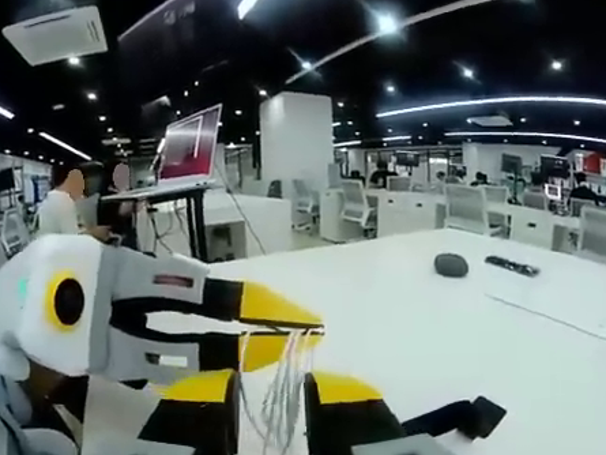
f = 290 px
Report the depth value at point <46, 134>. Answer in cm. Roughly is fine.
348 centimetres.
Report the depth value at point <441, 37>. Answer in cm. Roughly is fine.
257 centimetres.
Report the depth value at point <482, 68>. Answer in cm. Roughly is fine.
295 centimetres.
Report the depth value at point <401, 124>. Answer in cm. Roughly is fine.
523 centimetres.
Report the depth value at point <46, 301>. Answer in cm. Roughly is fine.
8 centimetres.
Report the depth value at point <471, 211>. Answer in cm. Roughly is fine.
208 centimetres.
